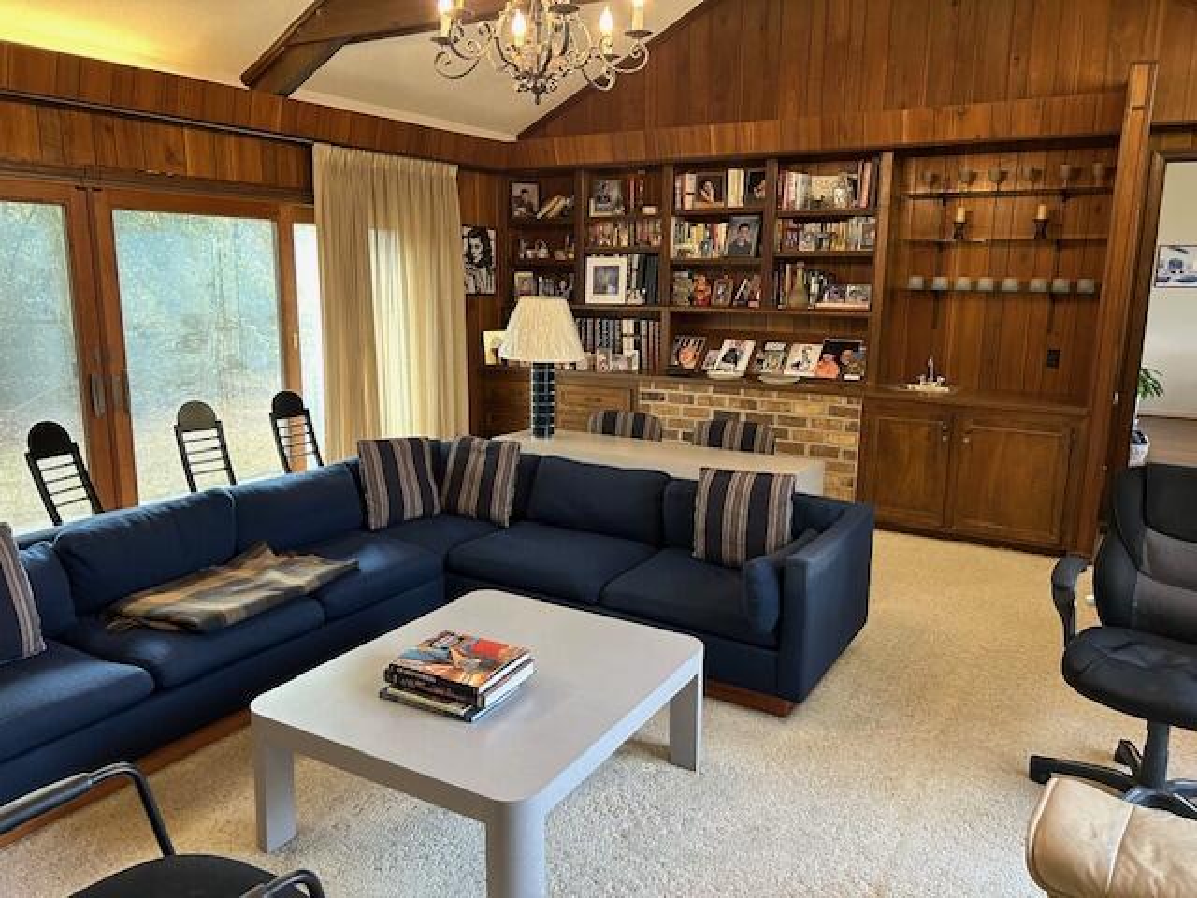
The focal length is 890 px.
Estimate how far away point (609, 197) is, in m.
6.324
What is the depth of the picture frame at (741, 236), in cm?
582.0
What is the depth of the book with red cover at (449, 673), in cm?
240.8
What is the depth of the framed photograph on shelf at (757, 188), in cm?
575.4
